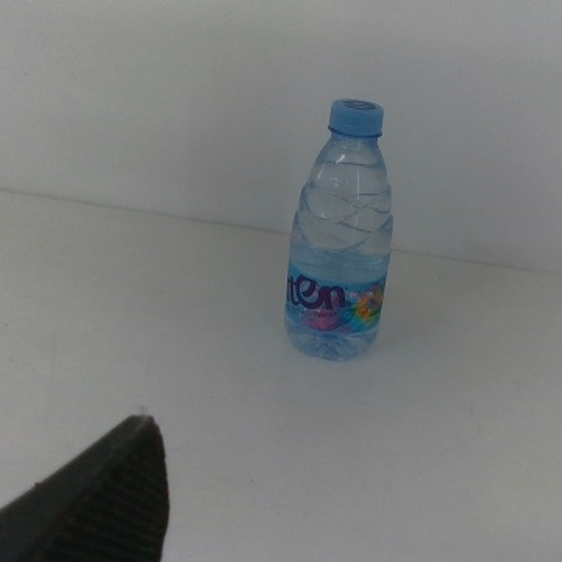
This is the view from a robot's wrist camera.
Query: Along the gripper's pointing direction, how far is the fingertip plane from the blue cap?
Result: 31 centimeters
Query: The bottle closer than 13 centimeters to the fingertips? Write 1 for yes and 0 for no.
Result: 0
Query: Relative to the gripper's current aim, how far over and up or down is the blue cap?
Result: Left 0 centimeters, up 2 centimeters
